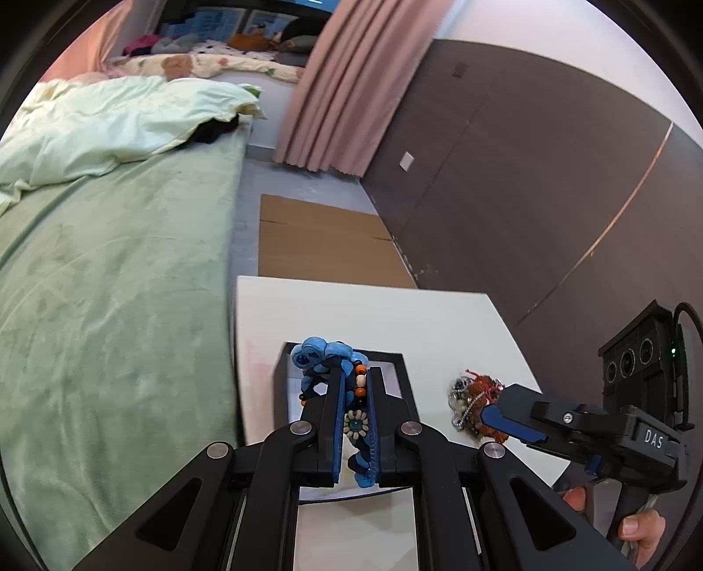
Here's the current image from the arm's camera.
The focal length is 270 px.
Which is nearer to us in this shot, the surface at (180, 288) or the surface at (200, 181)? Answer: Looking at the surface at (180, 288) and the surface at (200, 181), what sits nearer the lens is the surface at (180, 288).
Is the surface at (202, 432) farther from the camera than the surface at (247, 283), or is it the other way around? Answer: Of the surface at (202, 432) and the surface at (247, 283), the more distant from the viewpoint is the surface at (247, 283).
Ranking the surface at (440, 175) and the surface at (271, 134) by distance from the camera, which comes out farther? Answer: Seen from the camera, of the surface at (440, 175) and the surface at (271, 134) the further one is the surface at (271, 134).
